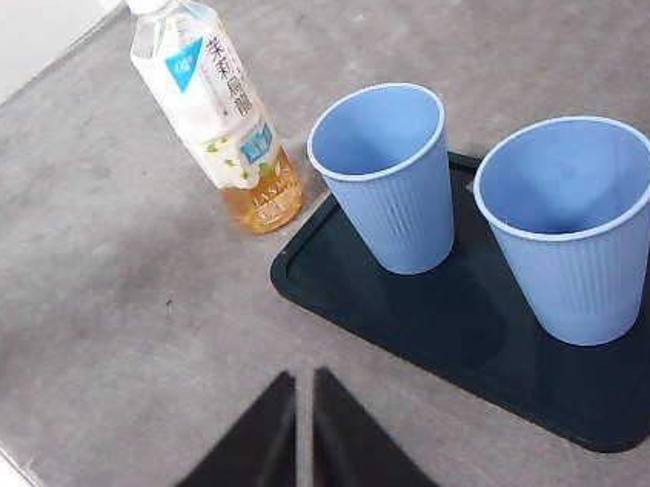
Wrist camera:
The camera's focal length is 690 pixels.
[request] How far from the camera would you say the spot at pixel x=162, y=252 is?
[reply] Approx. 22.1 in.
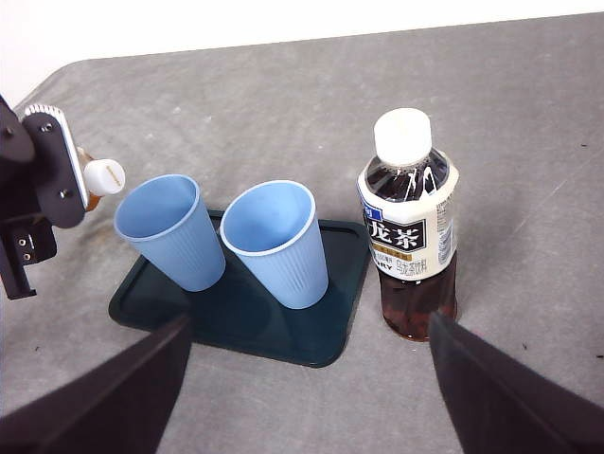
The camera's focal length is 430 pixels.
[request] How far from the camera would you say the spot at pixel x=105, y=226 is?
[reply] Approx. 22.1 in.
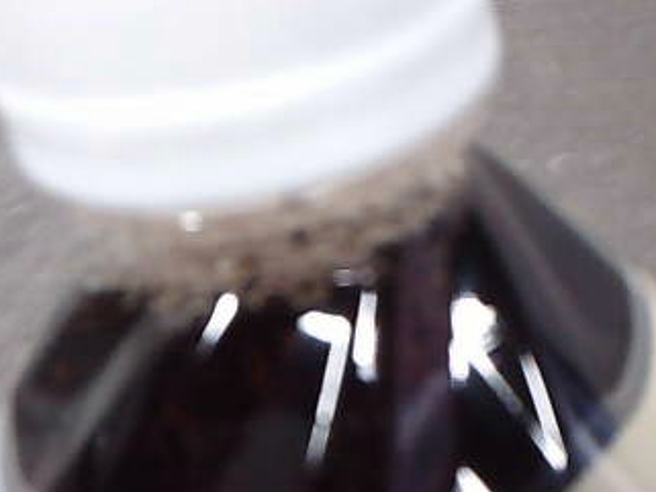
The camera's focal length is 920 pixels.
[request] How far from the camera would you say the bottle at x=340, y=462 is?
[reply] Approx. 2.6 in.
